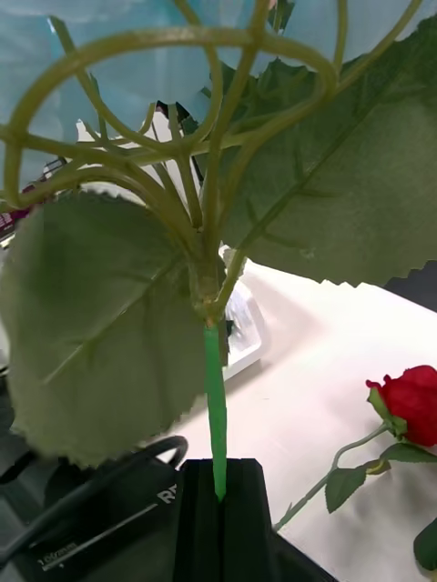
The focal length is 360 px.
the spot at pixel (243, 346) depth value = 60.1 centimeters
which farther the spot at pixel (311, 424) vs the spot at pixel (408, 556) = the spot at pixel (311, 424)
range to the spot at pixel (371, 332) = 53.4 centimeters
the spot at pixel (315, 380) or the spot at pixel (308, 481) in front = the spot at pixel (308, 481)
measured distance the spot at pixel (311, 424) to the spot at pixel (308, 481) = 7.3 centimeters
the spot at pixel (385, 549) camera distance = 32.4 centimeters
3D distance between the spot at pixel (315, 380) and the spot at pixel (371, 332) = 11.8 centimeters
